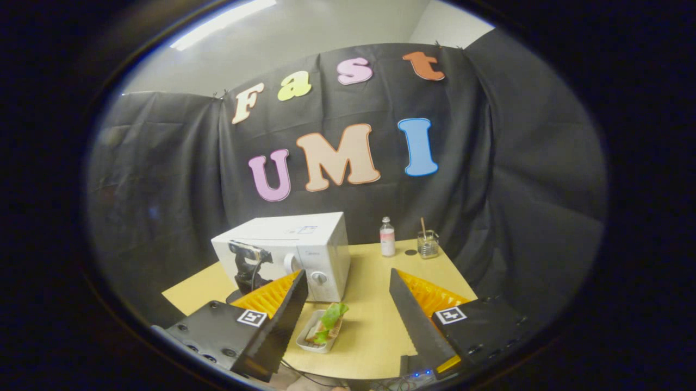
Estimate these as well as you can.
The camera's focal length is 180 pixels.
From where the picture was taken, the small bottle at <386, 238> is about 26.3 inches away.
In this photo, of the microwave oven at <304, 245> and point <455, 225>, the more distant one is point <455, 225>.
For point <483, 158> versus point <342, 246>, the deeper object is point <483, 158>.
